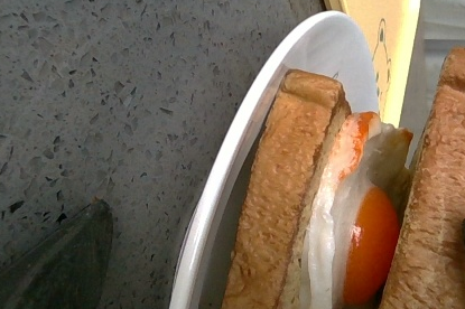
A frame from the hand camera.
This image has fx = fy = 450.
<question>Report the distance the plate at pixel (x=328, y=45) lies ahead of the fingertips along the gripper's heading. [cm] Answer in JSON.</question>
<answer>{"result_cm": 6.5}</answer>
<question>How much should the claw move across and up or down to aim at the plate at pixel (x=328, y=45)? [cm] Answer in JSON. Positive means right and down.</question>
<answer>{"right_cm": 2.0, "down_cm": -1.6}</answer>
